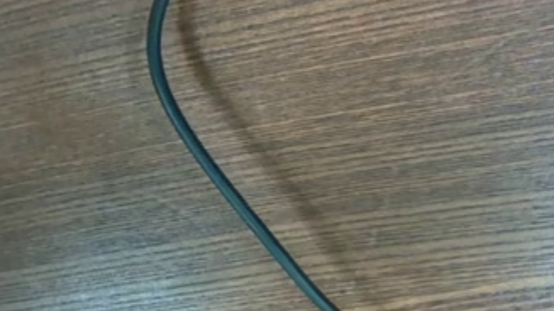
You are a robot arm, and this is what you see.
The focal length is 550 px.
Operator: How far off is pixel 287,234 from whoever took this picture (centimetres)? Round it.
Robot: 17 centimetres.
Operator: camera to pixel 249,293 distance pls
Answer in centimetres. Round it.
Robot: 18 centimetres.
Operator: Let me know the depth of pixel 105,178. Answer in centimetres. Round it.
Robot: 17 centimetres.
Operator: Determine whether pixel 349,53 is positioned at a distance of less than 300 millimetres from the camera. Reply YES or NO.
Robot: YES.
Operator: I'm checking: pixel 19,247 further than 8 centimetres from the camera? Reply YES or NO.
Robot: YES.
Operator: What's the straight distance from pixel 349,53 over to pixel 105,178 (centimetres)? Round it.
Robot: 8 centimetres.
